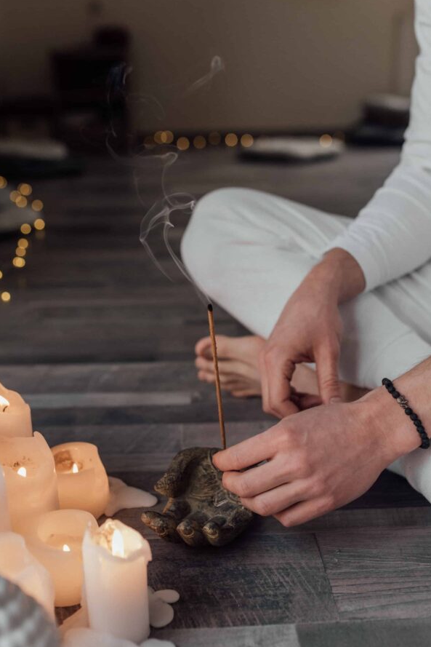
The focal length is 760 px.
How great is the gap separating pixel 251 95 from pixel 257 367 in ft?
16.0

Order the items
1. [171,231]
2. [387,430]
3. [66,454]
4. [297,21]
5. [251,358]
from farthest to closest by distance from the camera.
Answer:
[297,21]
[171,231]
[251,358]
[66,454]
[387,430]

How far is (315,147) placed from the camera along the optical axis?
4.54 m

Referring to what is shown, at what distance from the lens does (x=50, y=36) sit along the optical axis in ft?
18.2

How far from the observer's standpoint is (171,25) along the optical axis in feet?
18.5

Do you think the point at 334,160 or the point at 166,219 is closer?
the point at 166,219

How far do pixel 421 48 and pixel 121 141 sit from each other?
12.9ft

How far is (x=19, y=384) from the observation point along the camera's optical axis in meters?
1.52

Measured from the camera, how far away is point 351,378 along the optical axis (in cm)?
120

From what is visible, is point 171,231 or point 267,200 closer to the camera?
point 267,200

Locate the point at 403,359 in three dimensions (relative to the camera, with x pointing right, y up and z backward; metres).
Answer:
(0.28, -0.05, -1.11)

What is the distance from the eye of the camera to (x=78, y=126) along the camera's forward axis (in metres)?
4.91

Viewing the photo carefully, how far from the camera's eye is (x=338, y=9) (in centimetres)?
572

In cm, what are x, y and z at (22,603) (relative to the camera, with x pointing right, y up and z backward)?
(-16, -23, -61)

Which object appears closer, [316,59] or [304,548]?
[304,548]

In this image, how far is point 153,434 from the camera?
1.31 m

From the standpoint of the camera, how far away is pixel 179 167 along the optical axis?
4.36m

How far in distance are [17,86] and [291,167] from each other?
2417mm

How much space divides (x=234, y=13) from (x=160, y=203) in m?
2.93

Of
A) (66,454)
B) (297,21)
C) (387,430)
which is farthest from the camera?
(297,21)

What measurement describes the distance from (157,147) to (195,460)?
4878 millimetres

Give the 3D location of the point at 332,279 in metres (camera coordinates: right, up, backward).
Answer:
(0.17, 0.06, -1.12)

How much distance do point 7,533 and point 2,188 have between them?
94.2 inches
